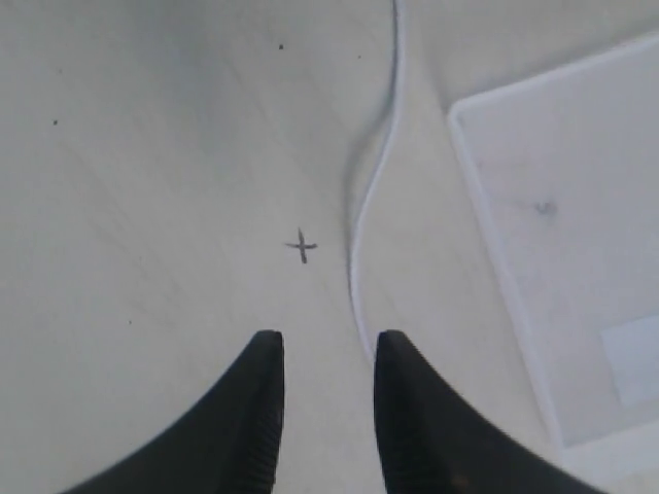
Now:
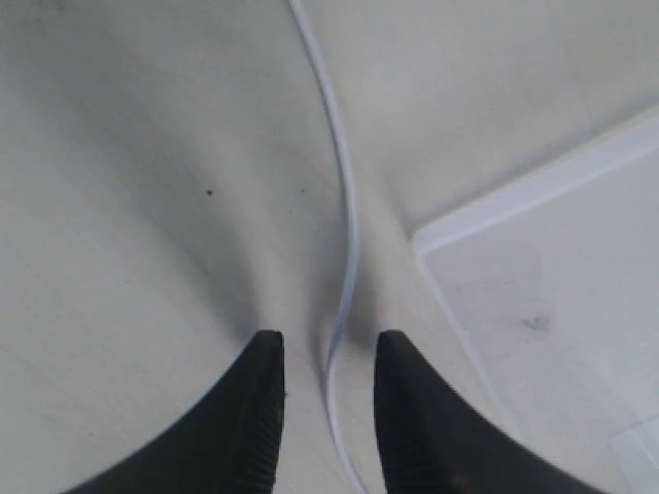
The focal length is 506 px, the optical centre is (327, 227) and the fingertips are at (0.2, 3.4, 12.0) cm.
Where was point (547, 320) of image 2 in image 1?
[555, 207]
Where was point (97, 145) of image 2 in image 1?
out of view
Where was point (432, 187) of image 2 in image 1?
[471, 69]
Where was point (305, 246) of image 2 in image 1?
[353, 108]
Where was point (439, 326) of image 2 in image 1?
[460, 200]
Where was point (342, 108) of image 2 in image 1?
out of view
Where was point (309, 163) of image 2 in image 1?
[369, 32]
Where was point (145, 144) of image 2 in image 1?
out of view
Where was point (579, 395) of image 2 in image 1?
[576, 285]
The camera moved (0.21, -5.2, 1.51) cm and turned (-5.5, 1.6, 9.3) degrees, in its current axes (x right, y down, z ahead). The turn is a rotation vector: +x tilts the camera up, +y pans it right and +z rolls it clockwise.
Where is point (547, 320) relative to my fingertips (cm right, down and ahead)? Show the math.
Match in image 1: (555, 207)
Lens distortion: small
With the camera's turn undone = (555, 207) rotated by (5.5, -1.6, -9.3) degrees = (531, 123)
Disparity in y = 123 - 320 = -197 px
Pixels from centre = 123 - 227 = -104 px
Depth = (focal length * move down - pixels from centre * move ahead) / disparity = (506 * (-5.2) - (-104) * 1.51) / (-197) = (-2631.2 - (-157.04)) / (-197) = -2474.16 / (-197) = 12.6 cm
Right of the camera = (x - centre x) * depth / focal length = (547 - 327) * 12.6 / 506 = 5.5 cm
Down from the camera = (y - centre y) * depth / focal length = (320 - 227) * 12.6 / 506 = 2.3 cm
Offset = (right, down, depth) - fingertips = (5.5, 2.3, 12.6) - (0.2, 3.4, 12.0) = (5.3, -1.1, 0.6) cm
Between the fingers? no
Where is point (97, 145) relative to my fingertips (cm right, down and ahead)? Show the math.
Match in image 1: out of view, so can't triangulate
Estimated depth: about 11.9 cm
Right of the camera = (x - centre x) * depth / focal length = (97 - 327) * 11.9 / 506 = -5.4 cm
Down from the camera = (y - centre y) * depth / focal length = (145 - 227) * 11.9 / 506 = -1.9 cm
Offset = (right, down, depth) - fingertips = (-5.4, -1.9, 11.9) - (0.2, 3.4, 12.0) = (-5.6, -5.3, -0.1) cm
Between the fingers? no
